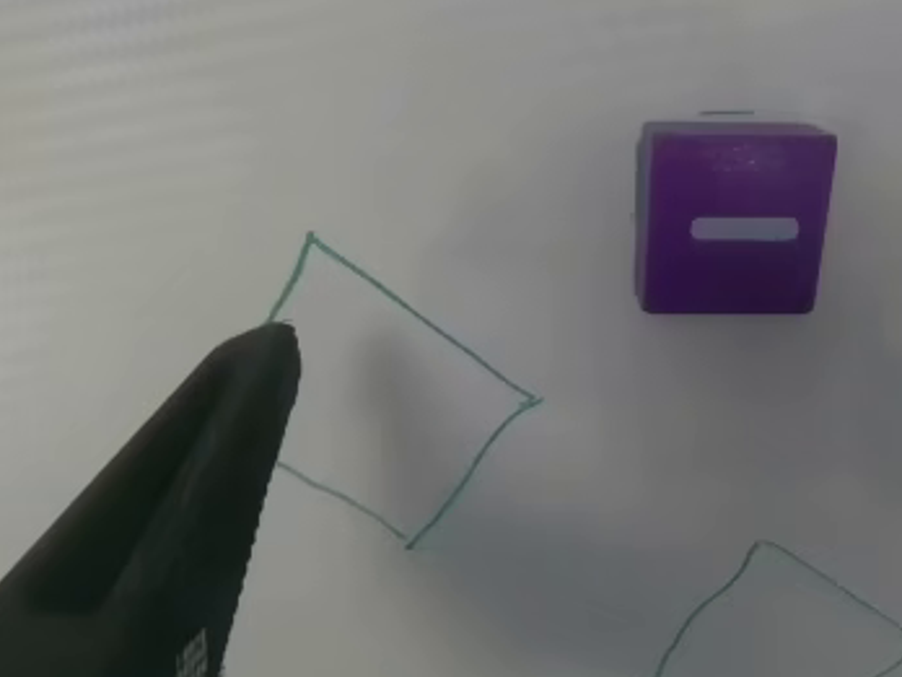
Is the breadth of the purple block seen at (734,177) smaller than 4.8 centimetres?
yes

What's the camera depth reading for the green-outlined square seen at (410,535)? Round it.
18 centimetres

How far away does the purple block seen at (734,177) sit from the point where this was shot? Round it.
13 centimetres

